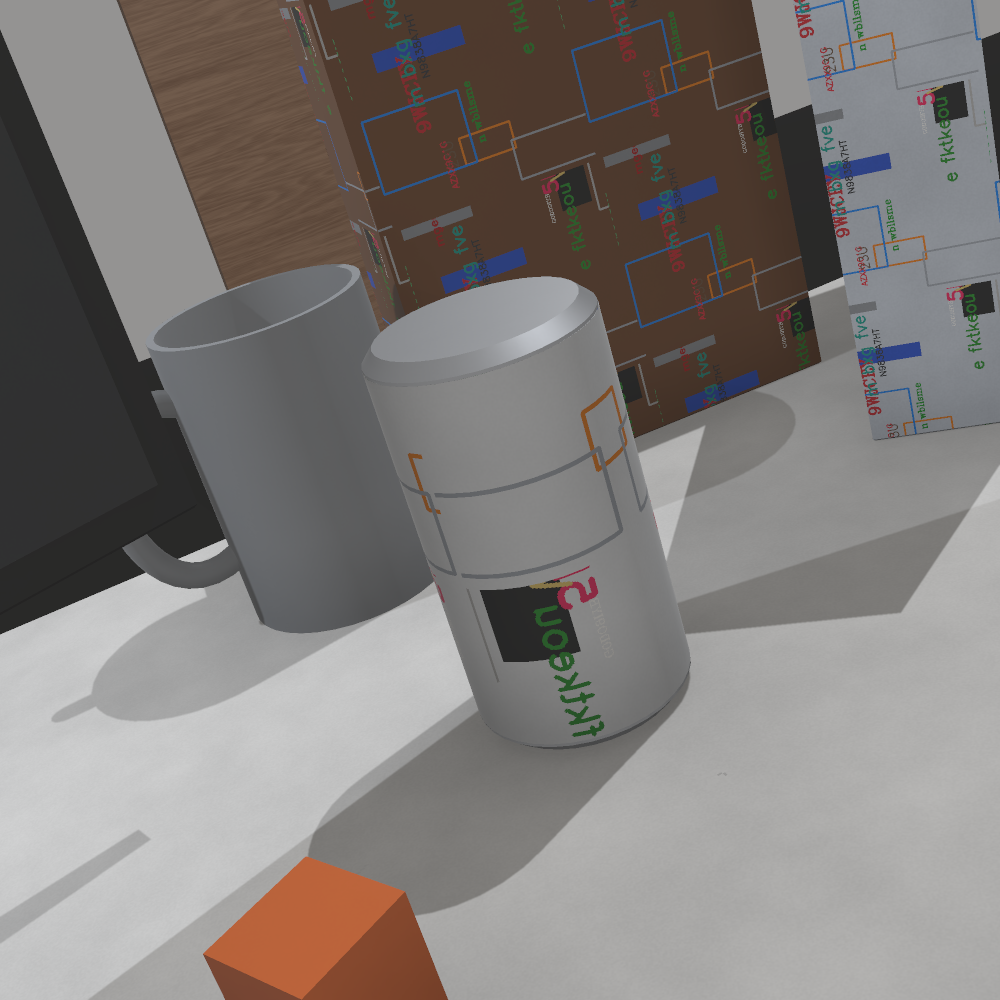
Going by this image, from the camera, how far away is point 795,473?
500mm

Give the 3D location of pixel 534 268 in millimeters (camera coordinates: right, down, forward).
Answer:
(14, -92, 533)

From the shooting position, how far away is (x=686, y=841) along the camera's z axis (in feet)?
1.10

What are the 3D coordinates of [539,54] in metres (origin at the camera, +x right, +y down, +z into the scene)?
(0.015, -0.168, 0.507)

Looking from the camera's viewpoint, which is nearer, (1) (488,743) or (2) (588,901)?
(2) (588,901)

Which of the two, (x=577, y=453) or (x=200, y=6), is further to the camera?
(x=200, y=6)

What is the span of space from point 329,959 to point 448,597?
0.385 ft

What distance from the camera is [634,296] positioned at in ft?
1.80

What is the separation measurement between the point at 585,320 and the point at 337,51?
198 millimetres

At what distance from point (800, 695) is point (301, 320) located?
203mm

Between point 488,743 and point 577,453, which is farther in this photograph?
point 488,743

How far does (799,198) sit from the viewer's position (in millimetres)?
4296

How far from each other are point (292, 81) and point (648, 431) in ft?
6.03

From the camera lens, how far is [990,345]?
47.7 cm

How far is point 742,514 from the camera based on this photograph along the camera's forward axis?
0.48 metres

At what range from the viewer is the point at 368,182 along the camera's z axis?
0.50m

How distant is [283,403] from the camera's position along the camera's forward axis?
0.46m

